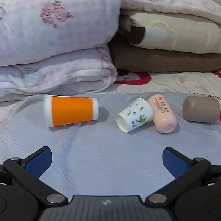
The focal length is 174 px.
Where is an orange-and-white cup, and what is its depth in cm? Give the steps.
Location: (70, 110)
Endpoints: (43, 111), (98, 111)
Apparent size = 98 - 43 = 55 px
Real size: about 14.1 cm
Distance = focal length * real size / apparent size = 174 * 14.1 / 55 = 44.6 cm
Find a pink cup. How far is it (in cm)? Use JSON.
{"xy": [162, 113], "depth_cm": 43.3}
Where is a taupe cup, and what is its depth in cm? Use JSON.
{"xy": [200, 109], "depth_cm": 45.1}
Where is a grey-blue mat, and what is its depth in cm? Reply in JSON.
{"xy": [103, 150], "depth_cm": 41.1}
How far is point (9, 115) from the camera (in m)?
0.483
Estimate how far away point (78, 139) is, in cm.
43.2
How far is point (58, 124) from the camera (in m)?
0.437
